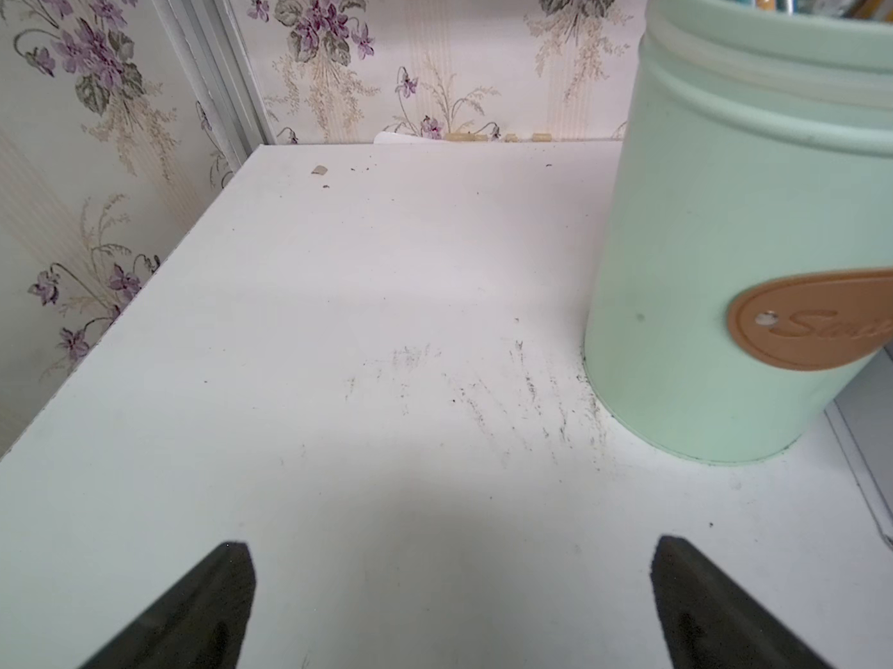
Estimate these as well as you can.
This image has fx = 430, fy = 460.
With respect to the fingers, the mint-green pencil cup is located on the right.
